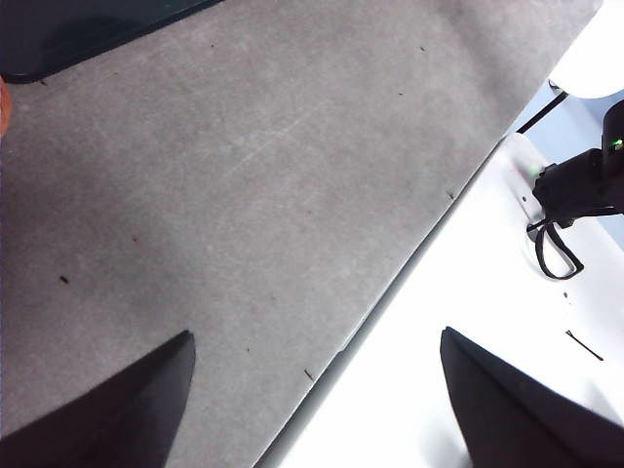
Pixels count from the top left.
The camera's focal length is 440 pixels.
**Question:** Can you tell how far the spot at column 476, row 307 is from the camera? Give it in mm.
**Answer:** 388

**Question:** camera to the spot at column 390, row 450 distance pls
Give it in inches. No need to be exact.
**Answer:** 12

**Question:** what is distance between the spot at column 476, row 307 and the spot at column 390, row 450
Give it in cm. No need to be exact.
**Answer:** 15

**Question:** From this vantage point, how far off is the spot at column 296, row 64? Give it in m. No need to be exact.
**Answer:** 0.37

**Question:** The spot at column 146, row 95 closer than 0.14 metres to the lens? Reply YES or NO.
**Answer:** NO

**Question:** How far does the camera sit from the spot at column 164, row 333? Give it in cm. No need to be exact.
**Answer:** 26

